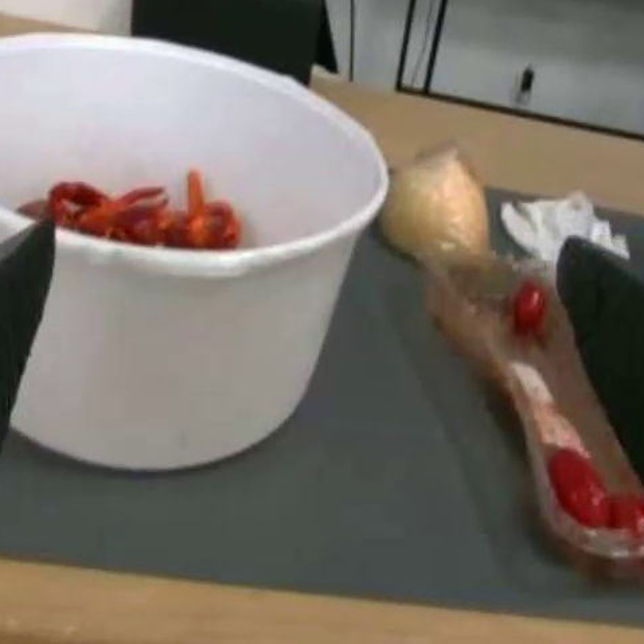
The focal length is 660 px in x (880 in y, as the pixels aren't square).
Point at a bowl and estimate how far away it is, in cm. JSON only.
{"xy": [175, 355], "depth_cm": 24.4}
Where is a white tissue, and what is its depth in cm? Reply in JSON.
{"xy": [538, 225], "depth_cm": 54.5}
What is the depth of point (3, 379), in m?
0.104
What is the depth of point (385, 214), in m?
0.480
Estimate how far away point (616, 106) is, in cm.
319.6
